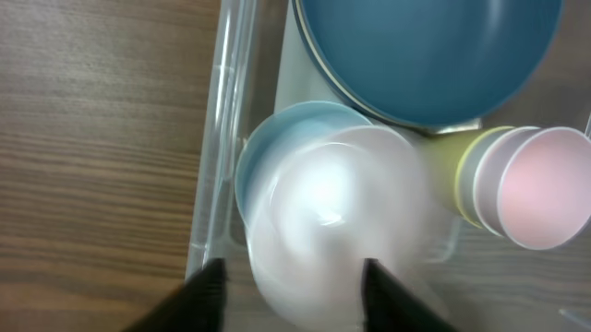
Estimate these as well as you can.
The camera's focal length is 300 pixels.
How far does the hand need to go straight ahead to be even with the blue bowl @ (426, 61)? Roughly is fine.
Moving straight along its axis, the tool tip reaches the level of the blue bowl @ (426, 61) after 20 cm.
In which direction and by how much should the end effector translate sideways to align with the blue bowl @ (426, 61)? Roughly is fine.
Taken left-right from the claw, the blue bowl @ (426, 61) is located 11 cm to the right.
